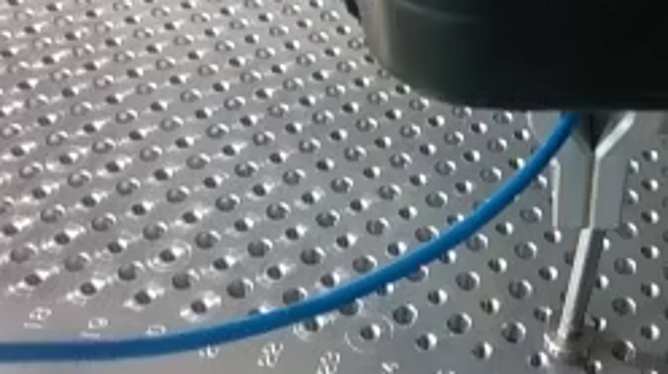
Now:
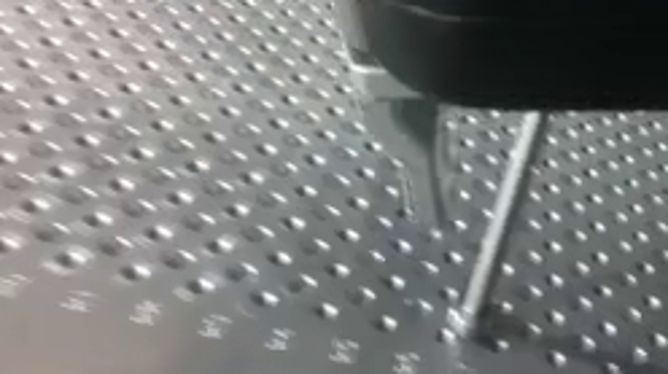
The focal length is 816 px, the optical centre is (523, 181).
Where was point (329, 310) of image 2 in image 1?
[431, 340]
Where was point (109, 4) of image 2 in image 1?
[224, 28]
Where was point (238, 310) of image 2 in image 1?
[348, 346]
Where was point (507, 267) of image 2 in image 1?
[603, 279]
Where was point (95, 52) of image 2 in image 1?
[214, 83]
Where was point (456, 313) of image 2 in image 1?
[547, 334]
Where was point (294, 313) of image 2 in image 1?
[400, 345]
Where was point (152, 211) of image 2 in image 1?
[270, 248]
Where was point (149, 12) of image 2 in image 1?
[260, 32]
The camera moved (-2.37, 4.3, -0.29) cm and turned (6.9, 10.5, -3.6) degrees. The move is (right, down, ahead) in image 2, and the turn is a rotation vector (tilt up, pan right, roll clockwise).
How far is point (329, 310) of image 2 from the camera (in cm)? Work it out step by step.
Same point in image 1: (431, 340)
Lens distortion: small
Without the rotation = (431, 340) rotated by (-6.9, -10.5, 3.6) degrees = (255, 442)
Disparity in y = 442 − 310 = 132 px
Pixels from centre = 442 − 181 = 261 px
Depth = (focal length × move down − pixels from centre × move ahead) / disparity = (816 × 4.3 − 261 × (-0.29)) / 132 = (3508.8 − (-75.69)) / 132 = 3584.49 / 132 = 27.2 cm
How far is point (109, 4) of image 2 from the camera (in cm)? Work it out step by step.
Same point in image 1: (224, 28)
Lens distortion: small
Without the rotation = (224, 28) rotated by (-6.9, -10.5, 3.6) degrees = (55, 95)
Disparity in y = 95 − 4 = 91 px
Pixels from centre = 95 − 181 = -86 px
Depth = (focal length × move down − pixels from centre × move ahead) / disparity = (816 × 4.3 − (-86) × (-0.29)) / 91 = (3508.8 − 24.94) / 91 = 3483.86 / 91 = 38.3 cm
